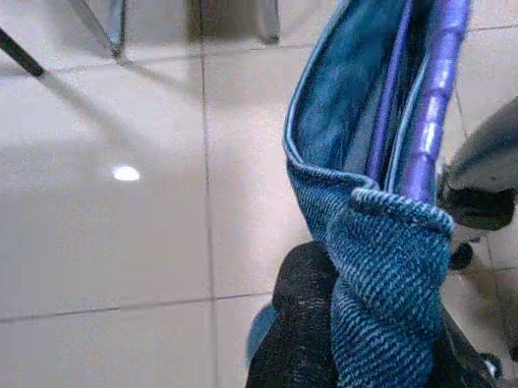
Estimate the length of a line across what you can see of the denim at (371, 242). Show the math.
Actual span ≈ 2.0 cm
Edge pixels: (328, 251), (452, 228)
Span in pixels = √((452 - 328)² + (251 - 228)²) = 126 px
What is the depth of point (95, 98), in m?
0.91
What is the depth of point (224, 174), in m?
0.87
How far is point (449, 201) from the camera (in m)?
0.54
